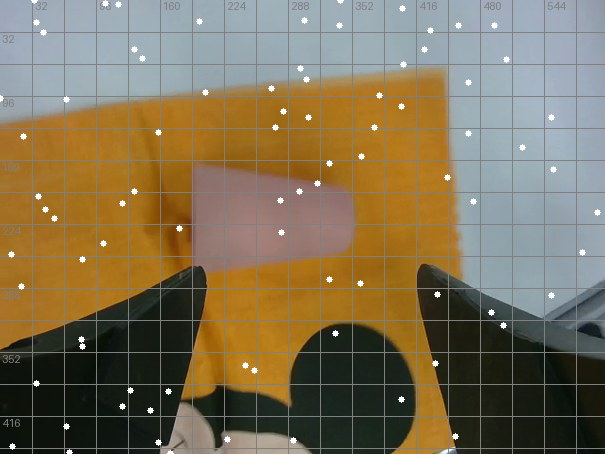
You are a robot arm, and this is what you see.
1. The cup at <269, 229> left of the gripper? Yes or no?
Yes
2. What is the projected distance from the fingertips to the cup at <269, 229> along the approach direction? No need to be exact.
149 mm
